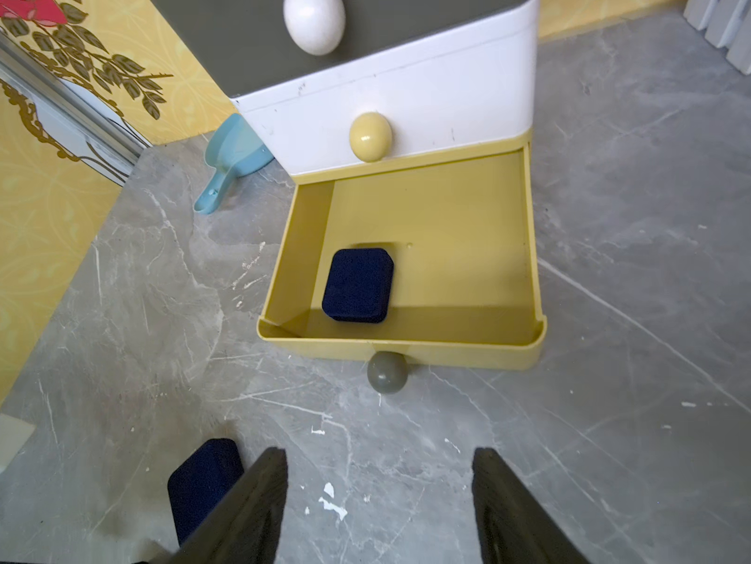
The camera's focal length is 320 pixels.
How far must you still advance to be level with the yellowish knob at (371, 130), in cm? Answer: about 15.5 centimetres
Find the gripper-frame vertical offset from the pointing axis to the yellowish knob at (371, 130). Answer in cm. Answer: up by 7.9 centimetres
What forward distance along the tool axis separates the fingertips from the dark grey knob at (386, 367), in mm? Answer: about 105 millimetres
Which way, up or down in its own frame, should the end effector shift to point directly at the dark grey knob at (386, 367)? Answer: down
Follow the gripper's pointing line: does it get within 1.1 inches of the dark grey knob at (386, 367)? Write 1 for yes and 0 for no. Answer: 0
